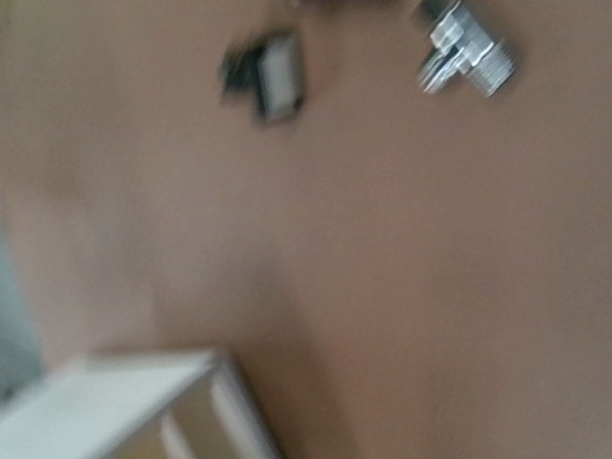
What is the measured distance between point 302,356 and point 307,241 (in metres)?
0.116

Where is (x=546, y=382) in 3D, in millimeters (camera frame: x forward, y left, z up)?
(371, -149, -96)

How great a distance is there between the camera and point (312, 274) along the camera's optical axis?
46.5 cm

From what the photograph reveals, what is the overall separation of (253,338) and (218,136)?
188mm

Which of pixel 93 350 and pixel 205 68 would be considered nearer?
pixel 205 68

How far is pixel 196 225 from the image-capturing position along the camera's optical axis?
0.533 meters

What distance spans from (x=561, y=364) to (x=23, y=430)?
0.526 metres

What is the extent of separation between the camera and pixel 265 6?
397mm

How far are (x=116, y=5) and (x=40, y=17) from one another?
12.0 cm

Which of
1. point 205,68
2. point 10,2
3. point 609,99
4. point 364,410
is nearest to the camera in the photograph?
point 609,99

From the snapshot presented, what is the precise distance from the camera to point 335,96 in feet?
1.277

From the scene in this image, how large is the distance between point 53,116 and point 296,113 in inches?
12.71

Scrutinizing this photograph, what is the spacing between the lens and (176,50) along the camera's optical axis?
46.2 centimetres

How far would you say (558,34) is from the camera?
0.298 meters

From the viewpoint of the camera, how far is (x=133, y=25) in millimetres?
483

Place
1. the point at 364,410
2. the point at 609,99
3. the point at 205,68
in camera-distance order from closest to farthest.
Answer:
the point at 609,99, the point at 205,68, the point at 364,410

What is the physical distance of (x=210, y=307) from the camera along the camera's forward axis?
568 mm

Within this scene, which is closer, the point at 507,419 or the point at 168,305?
the point at 507,419

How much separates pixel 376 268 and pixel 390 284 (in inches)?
0.57

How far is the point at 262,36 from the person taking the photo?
407mm

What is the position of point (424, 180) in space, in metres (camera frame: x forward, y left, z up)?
(0.372, -0.072, 0.029)

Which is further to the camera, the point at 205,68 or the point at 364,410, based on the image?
the point at 364,410

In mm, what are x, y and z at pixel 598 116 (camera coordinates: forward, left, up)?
(299, -141, 54)
